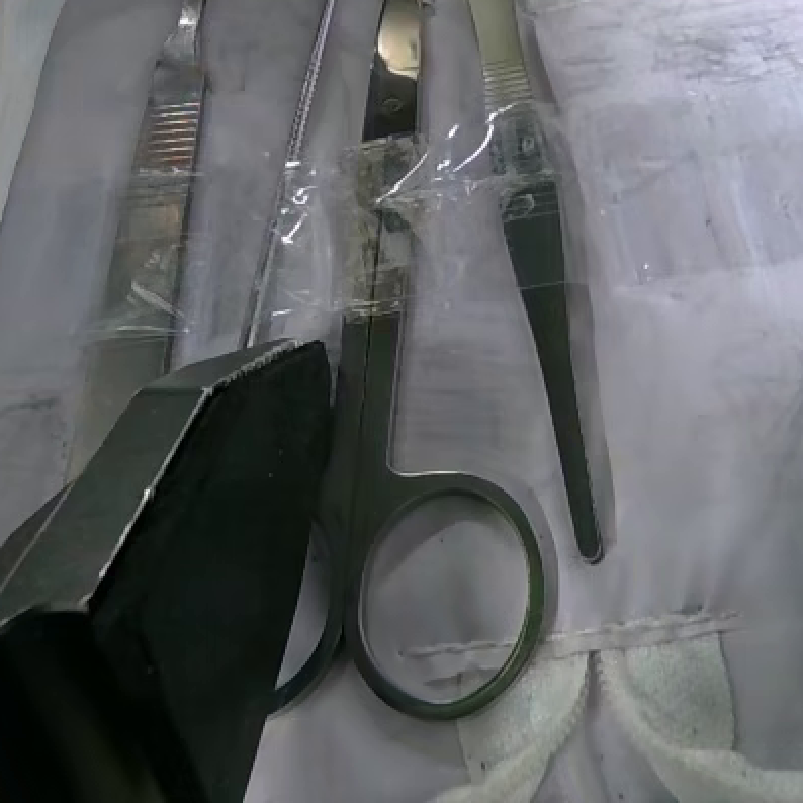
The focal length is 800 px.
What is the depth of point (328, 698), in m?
0.084
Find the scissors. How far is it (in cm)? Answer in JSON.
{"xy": [367, 498], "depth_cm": 9.4}
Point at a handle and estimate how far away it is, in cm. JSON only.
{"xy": [419, 490], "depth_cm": 9.4}
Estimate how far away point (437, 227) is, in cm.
11.4
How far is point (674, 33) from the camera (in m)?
0.131
